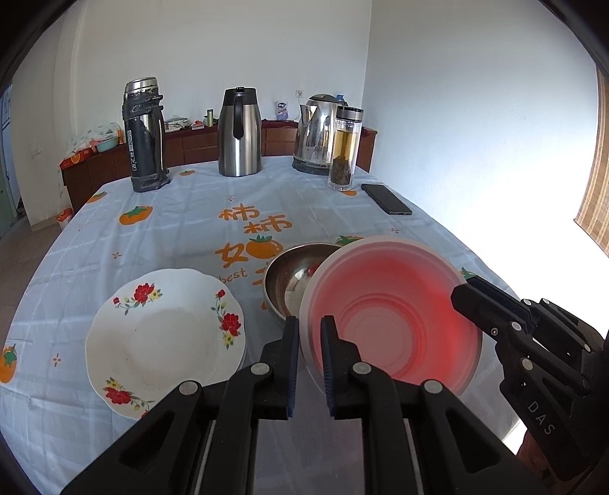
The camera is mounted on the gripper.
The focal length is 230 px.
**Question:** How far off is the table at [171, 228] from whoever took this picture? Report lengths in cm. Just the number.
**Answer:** 38.6

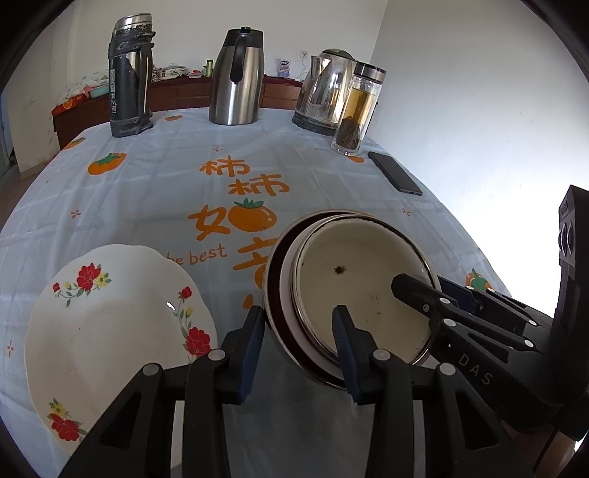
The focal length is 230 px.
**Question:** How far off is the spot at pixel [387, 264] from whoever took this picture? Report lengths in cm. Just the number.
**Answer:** 16.9

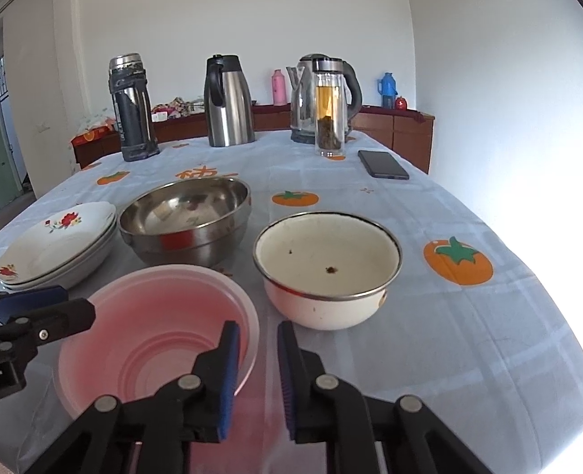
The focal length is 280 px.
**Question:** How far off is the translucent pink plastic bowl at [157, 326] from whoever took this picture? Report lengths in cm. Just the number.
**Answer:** 16.0

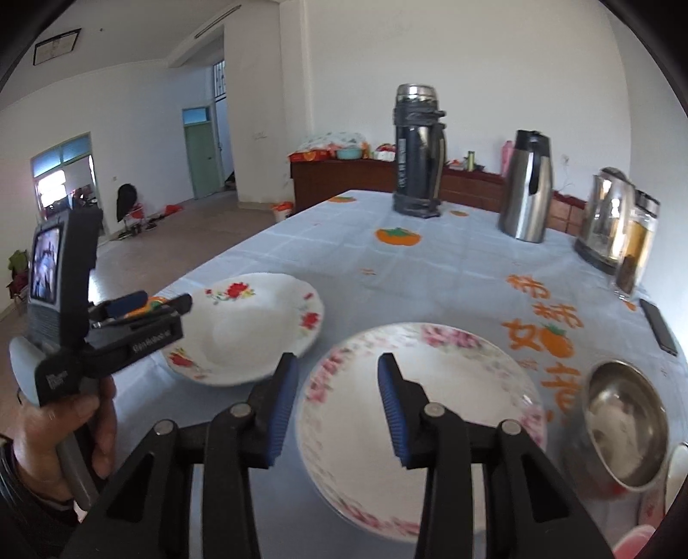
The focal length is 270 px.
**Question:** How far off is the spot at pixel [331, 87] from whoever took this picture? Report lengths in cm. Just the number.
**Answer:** 228.3

